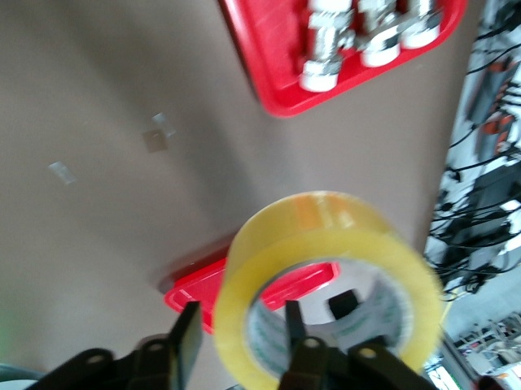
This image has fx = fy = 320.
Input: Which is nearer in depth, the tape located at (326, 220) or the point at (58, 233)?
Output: tape located at (326, 220)
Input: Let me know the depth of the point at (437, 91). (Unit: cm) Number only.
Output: 48.8
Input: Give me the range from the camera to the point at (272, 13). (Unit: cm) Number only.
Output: 32.5
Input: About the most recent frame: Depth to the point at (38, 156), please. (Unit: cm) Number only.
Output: 34.9
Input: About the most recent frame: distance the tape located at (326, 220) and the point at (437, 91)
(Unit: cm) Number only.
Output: 44.7
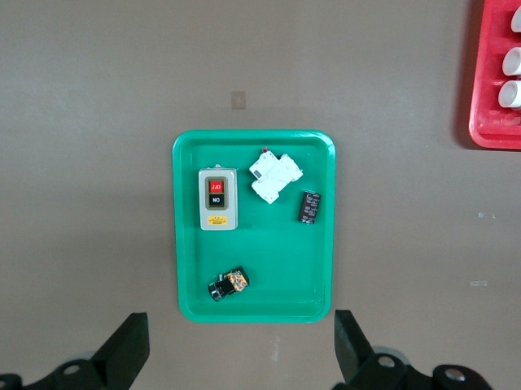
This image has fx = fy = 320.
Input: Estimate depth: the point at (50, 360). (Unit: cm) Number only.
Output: 59.3
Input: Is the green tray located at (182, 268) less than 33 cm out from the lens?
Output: no
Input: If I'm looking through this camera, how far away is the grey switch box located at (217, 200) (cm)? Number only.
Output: 49.3
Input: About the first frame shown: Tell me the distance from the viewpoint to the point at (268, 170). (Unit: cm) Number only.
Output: 48.3
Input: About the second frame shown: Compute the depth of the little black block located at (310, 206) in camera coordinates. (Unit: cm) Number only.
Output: 52.0
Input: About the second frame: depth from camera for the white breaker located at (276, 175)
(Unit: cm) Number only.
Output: 50.5
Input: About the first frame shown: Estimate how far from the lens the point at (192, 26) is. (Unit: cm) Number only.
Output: 31.2
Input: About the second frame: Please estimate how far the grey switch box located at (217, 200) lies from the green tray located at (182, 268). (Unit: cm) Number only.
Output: 13.9
